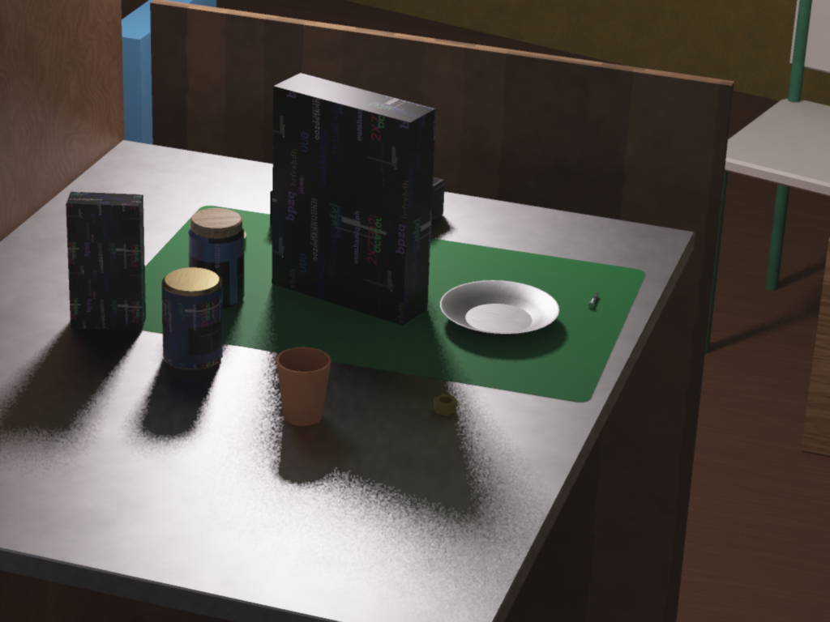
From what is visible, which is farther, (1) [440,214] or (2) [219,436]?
(1) [440,214]

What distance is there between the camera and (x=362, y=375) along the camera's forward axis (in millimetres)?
2726

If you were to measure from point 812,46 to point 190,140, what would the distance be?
70.16 inches

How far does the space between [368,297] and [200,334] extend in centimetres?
26.6

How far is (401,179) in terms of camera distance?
2.762m

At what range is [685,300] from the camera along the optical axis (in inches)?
131.88

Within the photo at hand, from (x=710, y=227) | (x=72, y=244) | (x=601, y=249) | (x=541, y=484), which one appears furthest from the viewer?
(x=710, y=227)

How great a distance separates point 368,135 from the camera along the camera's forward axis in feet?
9.073

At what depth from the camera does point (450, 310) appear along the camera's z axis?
2.859 metres

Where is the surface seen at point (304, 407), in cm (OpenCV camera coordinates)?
(-13.0, 11.4, 259.3)

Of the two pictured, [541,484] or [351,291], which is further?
[351,291]

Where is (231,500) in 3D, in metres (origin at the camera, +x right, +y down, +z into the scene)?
(-0.205, 0.212, 2.451)

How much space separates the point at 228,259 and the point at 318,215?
0.131 meters

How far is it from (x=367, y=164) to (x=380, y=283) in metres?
0.163

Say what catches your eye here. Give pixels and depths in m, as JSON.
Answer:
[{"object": "can", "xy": [192, 319], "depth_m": 2.684}, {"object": "plate", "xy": [499, 308], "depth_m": 2.897}]

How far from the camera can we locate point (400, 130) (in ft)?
8.973

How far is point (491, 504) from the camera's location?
246.4cm

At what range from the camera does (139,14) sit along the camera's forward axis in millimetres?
4386
